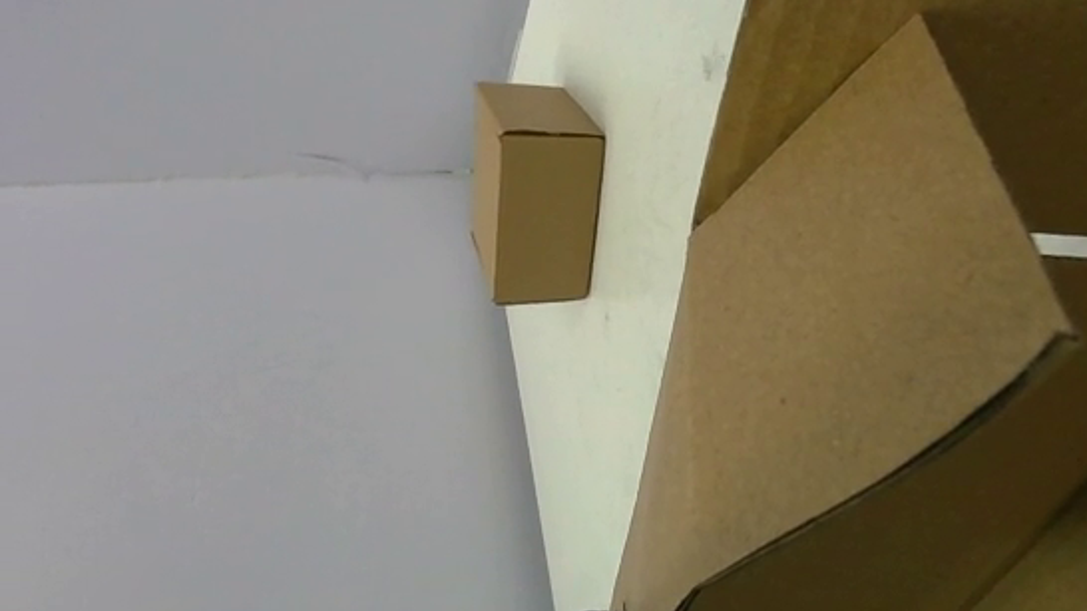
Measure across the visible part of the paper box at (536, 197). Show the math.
Real size ≈ 13.5 cm
Edges: (532, 300), (541, 86)
Size in the image = √((541 − 532)² + (300 − 86)²) = 214 px
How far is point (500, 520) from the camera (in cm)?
74.2
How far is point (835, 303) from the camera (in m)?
0.093
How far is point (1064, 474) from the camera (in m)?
0.165
